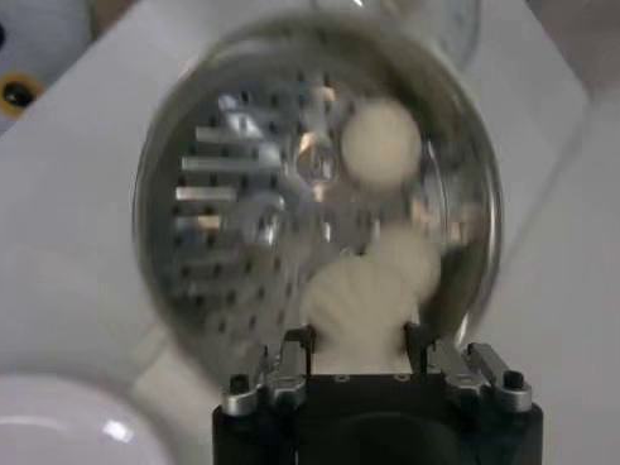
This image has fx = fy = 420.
Which of the held baozi seen at [352, 297] or the spot at pixel [200, 23] is the shorter distance from the camera?
Answer: In the depth comparison of the held baozi seen at [352, 297] and the spot at pixel [200, 23], the closer one is the held baozi seen at [352, 297].
Which sits further from the lens, the spot at pixel [443, 316] or the spot at pixel [552, 19]?
Answer: In terms of distance to the camera, between the spot at pixel [552, 19] and the spot at pixel [443, 316] the larger belongs to the spot at pixel [552, 19].
Which one is farther, camera-wise: the spot at pixel [75, 148] or the spot at pixel [323, 108]?
Answer: Of the spot at pixel [75, 148] and the spot at pixel [323, 108], the more remote from the camera is the spot at pixel [75, 148].
Could you check if the spot at pixel [315, 211] is closer to the camera than 70 cm? Return a boolean.
Answer: true
Depth to the spot at pixel [304, 187], please. No need to be exact.
Answer: The distance from the camera to the spot at pixel [304, 187] is 36 cm.
